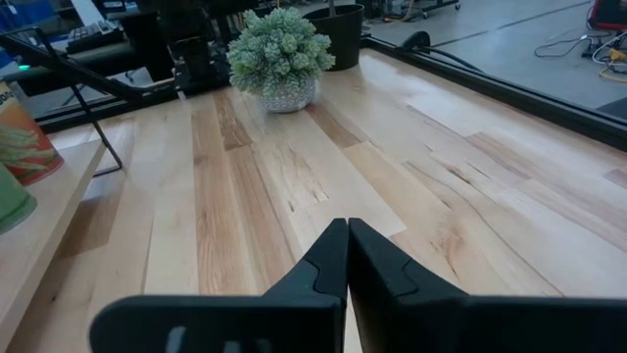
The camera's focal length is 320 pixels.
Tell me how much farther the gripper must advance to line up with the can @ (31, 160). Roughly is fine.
22 cm
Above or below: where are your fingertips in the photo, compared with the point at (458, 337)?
Above
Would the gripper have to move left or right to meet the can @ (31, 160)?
Left
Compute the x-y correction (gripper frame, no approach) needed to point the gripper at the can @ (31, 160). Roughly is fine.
Left 31 cm; down 4 cm
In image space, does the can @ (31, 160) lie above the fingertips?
Yes
